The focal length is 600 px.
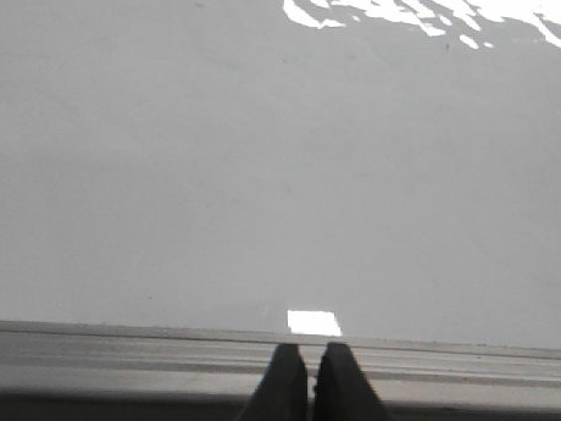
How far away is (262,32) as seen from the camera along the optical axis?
0.583 ft

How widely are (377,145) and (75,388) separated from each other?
0.344 feet

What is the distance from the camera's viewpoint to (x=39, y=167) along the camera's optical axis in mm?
166

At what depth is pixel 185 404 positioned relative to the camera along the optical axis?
157 millimetres

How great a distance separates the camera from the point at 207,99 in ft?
0.571

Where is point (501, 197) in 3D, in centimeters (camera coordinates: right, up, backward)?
(6.8, 0.4, -18.1)

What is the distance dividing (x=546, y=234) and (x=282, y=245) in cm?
8.2

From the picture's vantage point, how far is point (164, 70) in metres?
0.173

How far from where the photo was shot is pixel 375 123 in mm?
179

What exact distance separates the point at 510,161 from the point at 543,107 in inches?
0.82

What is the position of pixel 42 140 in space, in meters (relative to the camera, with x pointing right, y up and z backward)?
(-0.064, 0.019, -0.167)

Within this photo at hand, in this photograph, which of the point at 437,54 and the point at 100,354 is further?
the point at 437,54

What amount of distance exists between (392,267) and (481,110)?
0.057 metres

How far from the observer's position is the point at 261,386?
9.4 centimetres

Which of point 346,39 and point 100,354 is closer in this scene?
point 100,354

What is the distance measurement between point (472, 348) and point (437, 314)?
0.014m

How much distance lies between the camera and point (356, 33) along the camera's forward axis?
0.181 meters

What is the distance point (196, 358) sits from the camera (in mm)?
161

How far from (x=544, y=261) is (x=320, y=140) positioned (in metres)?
0.078

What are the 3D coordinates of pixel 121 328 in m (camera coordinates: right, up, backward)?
(-0.042, -0.031, -0.163)
